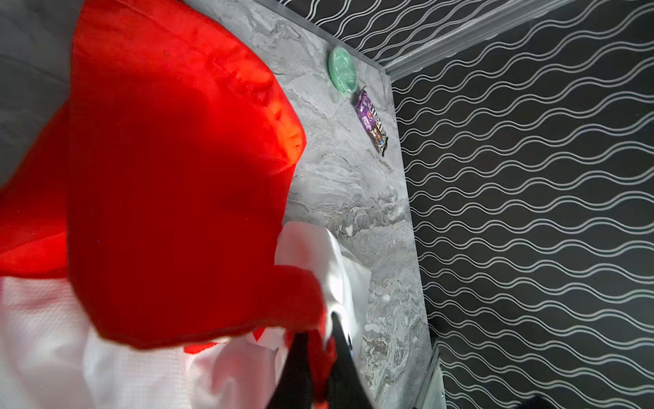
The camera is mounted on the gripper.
the point at x=317, y=120 further than 45 centimeters from cam
True or false?
=> False
the point at x=420, y=43 further than 100 centimeters from cam
True or false?
=> False
the point at x=477, y=70 further than 20 centimeters from cam
True or false?
=> True
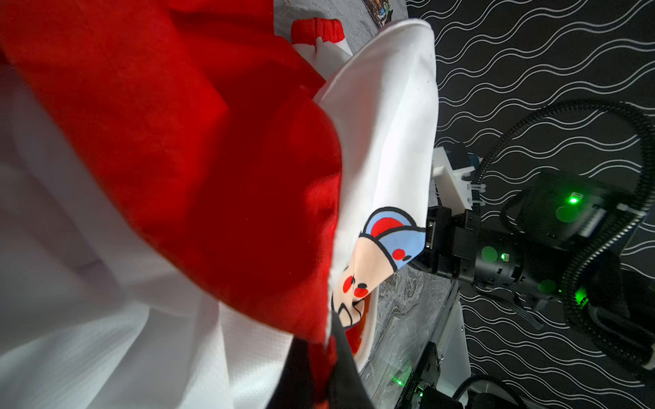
the point at x=593, y=323 further than 9 centimeters from cam
True or false?
=> True
the point at x=583, y=194 further than 10 centimeters from cam
True or false?
=> True
the point at x=431, y=19 further than 80 centimeters from cam
True or false?
=> False
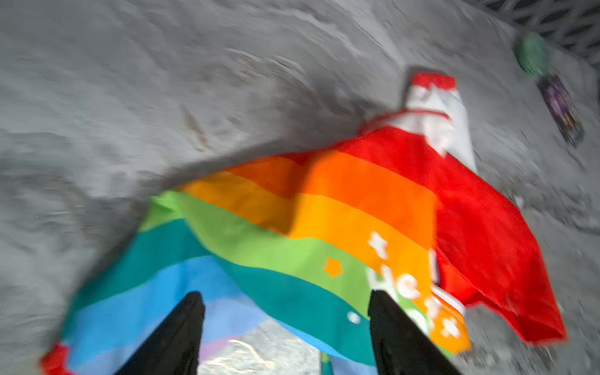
the point at x=534, y=160 further than 19 centimeters from cam
True or false?
=> True
the point at x=160, y=44 further than 40 centimeters from cam
True or false?
=> False
the point at x=185, y=69 further than 20 centimeters from cam
True or false?
=> True
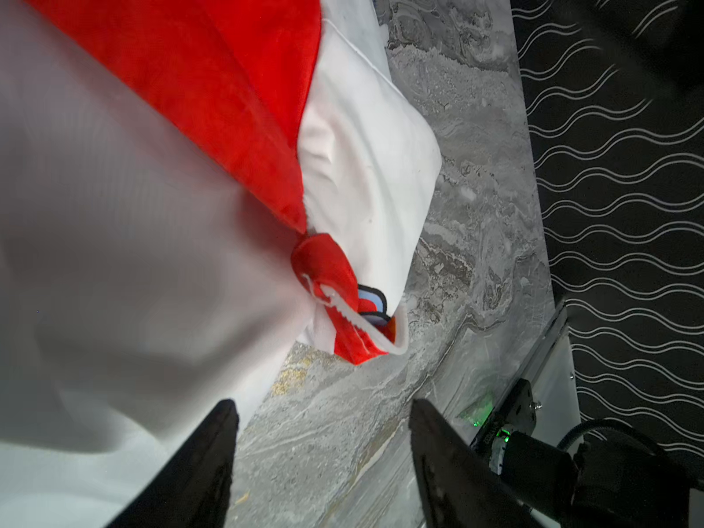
the point at x=663, y=61 further than 24 centimeters from cam
True or false?
=> True
the point at x=456, y=411 further than 20 centimeters from cam
True or false?
=> True
the point at x=429, y=112 further than 20 centimeters from cam
True or false?
=> True
